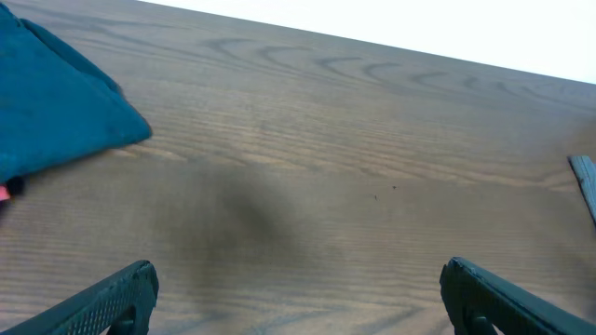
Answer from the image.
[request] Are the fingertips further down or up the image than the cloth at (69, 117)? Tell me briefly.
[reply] In the image, the fingertips appear further down.
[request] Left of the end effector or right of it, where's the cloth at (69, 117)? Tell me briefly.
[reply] To reach the cloth at (69, 117), the hand has to go left.
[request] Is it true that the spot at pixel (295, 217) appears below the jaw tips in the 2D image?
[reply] Nope.
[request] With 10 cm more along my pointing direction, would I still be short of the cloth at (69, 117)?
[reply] yep
